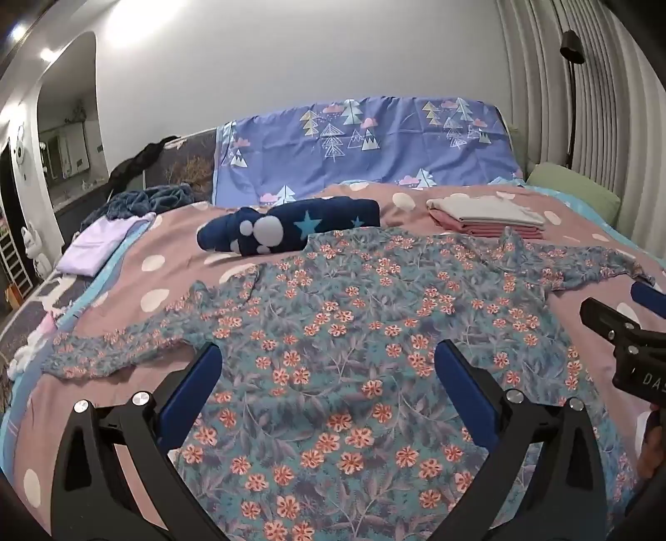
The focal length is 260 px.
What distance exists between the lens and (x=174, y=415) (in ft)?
0.20

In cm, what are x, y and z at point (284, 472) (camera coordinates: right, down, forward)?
(-3.8, 16.6, 15.9)

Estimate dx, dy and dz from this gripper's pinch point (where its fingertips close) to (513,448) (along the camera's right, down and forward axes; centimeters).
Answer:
(4.6, 1.0, -9.1)

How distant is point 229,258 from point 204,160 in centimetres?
82.2

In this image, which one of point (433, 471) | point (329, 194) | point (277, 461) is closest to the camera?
point (433, 471)

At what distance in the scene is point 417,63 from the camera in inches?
39.53

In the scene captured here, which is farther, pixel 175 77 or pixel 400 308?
pixel 175 77

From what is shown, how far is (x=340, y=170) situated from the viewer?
1.05m

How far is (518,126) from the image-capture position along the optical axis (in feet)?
3.65

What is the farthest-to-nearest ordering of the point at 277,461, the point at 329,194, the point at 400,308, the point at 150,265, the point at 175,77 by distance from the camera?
the point at 175,77
the point at 329,194
the point at 150,265
the point at 400,308
the point at 277,461

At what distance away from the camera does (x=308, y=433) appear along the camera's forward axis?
192 millimetres

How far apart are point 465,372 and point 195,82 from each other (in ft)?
5.45

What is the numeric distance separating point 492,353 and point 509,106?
5.724 ft

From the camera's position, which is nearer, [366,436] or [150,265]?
[366,436]

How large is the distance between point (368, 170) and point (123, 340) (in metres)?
1.05

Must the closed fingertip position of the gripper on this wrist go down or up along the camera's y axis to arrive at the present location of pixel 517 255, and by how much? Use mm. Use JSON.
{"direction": "up", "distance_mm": 58}

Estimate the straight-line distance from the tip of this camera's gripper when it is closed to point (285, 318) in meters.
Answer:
0.20

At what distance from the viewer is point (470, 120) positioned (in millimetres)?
994

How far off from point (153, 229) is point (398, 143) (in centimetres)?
103.9

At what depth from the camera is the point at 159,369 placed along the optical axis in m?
0.26

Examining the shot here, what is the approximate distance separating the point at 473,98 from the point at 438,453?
1676mm

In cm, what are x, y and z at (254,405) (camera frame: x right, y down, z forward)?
(-7.0, 12.5, 20.5)

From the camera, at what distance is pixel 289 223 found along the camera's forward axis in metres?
0.50

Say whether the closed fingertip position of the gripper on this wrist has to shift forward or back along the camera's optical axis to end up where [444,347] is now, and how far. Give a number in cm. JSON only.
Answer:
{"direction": "back", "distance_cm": 2.8}

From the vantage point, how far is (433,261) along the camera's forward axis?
15.22 inches

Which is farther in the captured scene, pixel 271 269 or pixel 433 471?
pixel 271 269

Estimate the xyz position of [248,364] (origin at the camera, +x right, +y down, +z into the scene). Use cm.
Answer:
(-9.1, 10.4, 25.9)
